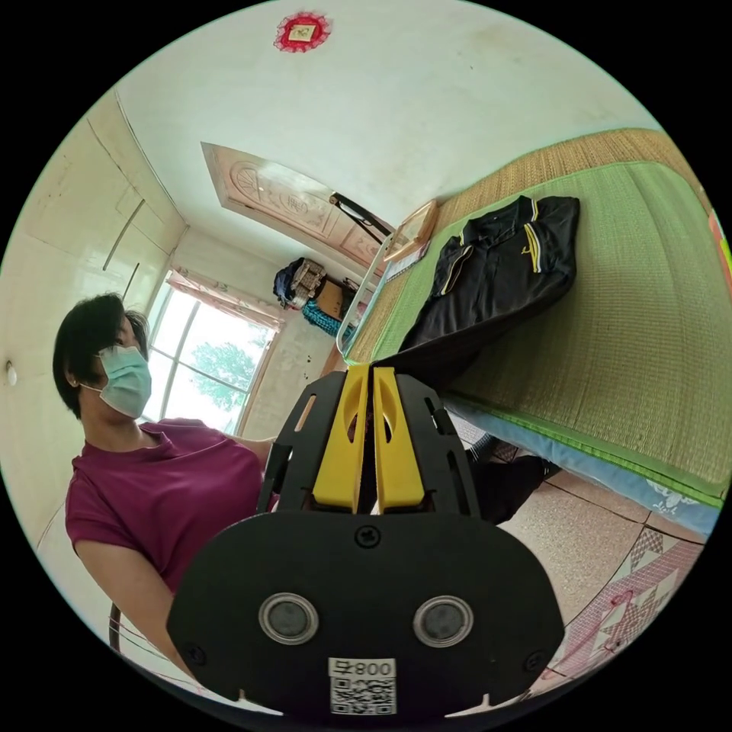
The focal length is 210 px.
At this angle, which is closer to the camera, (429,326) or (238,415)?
(429,326)

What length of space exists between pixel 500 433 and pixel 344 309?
8.993 ft

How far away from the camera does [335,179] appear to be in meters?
1.08

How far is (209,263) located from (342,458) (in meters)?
4.10

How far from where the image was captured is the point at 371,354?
101.5 cm

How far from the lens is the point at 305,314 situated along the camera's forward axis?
317.0 cm

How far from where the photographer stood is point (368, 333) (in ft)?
3.80

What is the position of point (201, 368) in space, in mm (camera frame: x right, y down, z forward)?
(-3000, -54, 3147)

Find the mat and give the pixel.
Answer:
(625, 320)

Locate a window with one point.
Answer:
[206, 366]

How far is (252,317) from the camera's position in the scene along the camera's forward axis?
3.05 m

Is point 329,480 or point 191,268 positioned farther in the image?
point 191,268

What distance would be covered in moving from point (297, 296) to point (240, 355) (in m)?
1.72

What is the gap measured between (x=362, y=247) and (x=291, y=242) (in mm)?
950

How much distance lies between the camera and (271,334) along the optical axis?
3.33 meters

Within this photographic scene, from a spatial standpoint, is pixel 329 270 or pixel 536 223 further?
pixel 329 270

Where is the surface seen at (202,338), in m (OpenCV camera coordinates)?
(-2.917, -0.585, 3.053)

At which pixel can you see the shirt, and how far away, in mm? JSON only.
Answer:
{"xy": [496, 282], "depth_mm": 486}

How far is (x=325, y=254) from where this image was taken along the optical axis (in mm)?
2265

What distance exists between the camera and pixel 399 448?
7.3 centimetres
